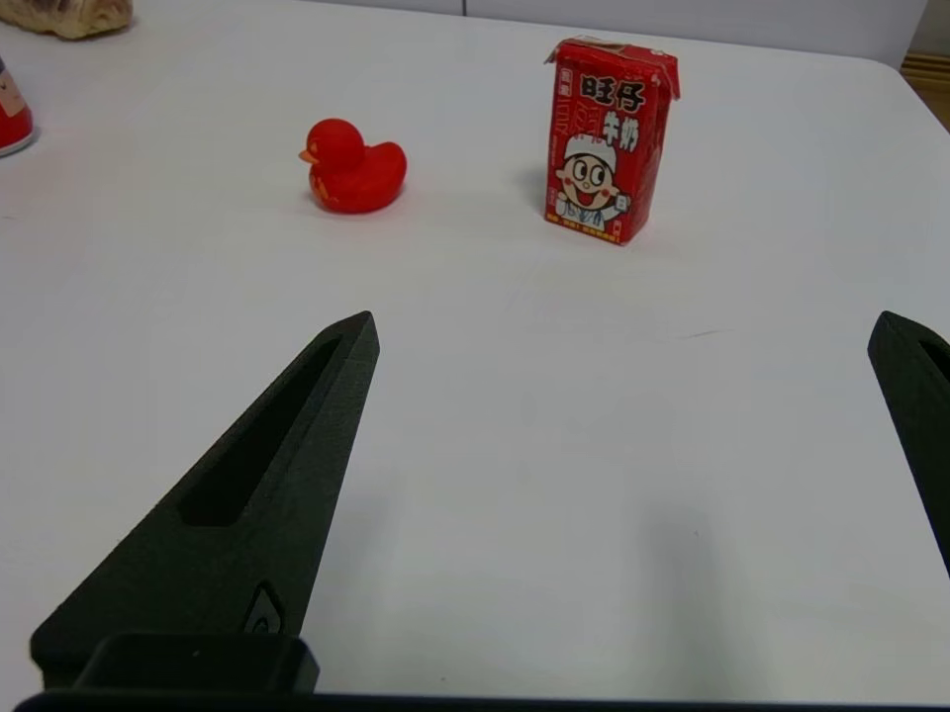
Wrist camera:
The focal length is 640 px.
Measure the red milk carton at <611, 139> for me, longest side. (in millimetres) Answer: Approximately 91 millimetres.
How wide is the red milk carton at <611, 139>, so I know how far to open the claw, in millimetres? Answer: Approximately 56 millimetres.
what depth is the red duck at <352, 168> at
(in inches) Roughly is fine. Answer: Approximately 13 inches.
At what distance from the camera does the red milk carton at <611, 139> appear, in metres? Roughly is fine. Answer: Approximately 0.30 metres.
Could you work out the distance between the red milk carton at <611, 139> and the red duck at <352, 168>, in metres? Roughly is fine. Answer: Approximately 0.13 metres.
